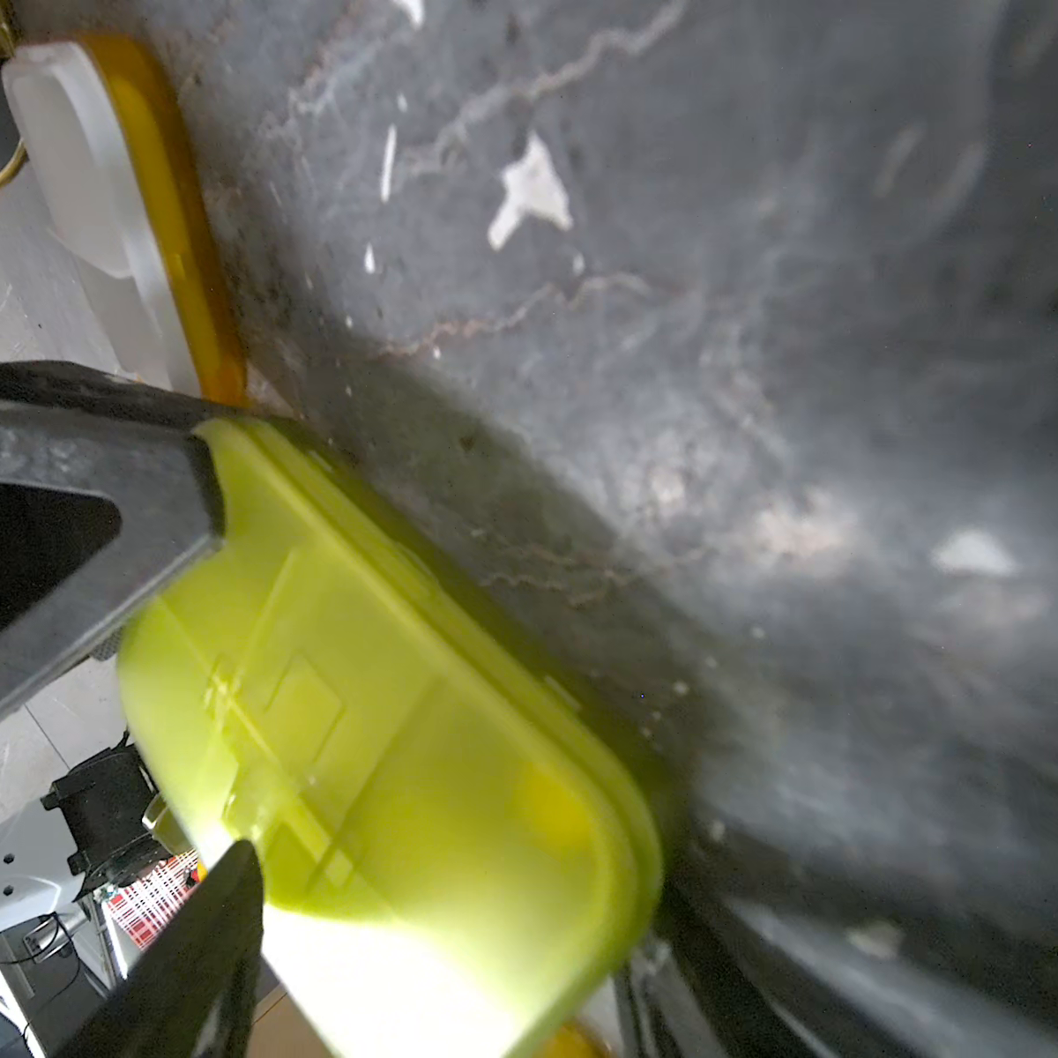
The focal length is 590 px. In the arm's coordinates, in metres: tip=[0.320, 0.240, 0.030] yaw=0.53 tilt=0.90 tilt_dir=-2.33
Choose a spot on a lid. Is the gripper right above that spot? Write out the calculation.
Lid: pixel (91, 97)
Going straight down, the gripper lands at: (448, 868)
Error right in the image ≈ -0.106 m
Error up in the image ≈ 0.089 m
Image right, in the arm's axes = (cos(yaw), sin(yaw)) = (cos(0.53), sin(0.53)) = (0.863, 0.506)
Image up, in the arm's axes = (-sin(yaw), cos(yaw)) = (-0.506, 0.863)
Move = error right × image right + error up × image up = -0.106 × (0.863, 0.506) + 0.089 × (-0.506, 0.863) = (-0.137, 0.023) m
New position = tip + move = (0.320, 0.240) + (-0.137, 0.023) = (0.183, 0.263) m
Length of the move = √((-0.137)² + 0.023²) = 0.139 m
Lined up (within 0.02 m)? 0.139 ≥ 0.02, so no
